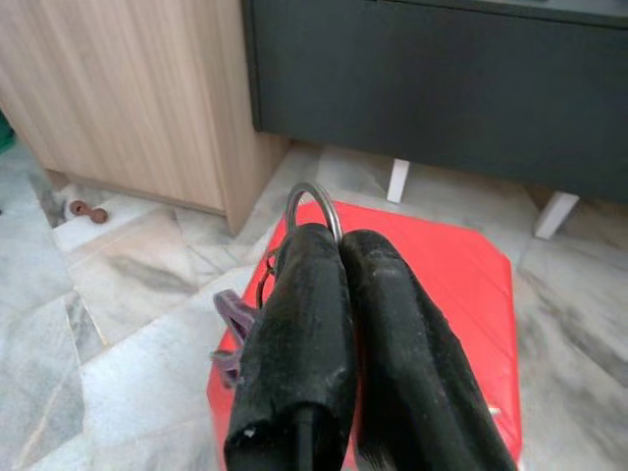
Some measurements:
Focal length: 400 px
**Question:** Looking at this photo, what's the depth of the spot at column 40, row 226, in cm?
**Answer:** The spot at column 40, row 226 sits about 105.1 centimetres away.

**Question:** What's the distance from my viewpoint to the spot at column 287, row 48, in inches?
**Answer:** Looks like 31.6 inches.

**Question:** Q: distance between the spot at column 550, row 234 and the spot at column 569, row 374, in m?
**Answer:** They're about 0.375 metres apart.

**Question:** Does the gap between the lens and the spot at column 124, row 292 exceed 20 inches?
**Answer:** yep

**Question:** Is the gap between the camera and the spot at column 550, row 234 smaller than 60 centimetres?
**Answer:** nope

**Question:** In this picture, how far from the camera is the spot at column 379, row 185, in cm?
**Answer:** Depth: 117.7 centimetres.

